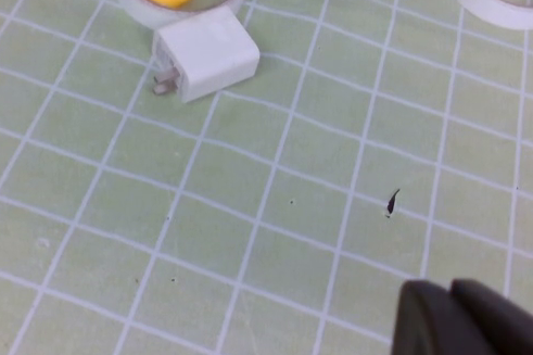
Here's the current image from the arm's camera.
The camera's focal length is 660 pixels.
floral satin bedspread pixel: Not in the image
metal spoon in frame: No
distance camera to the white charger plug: 16 inches
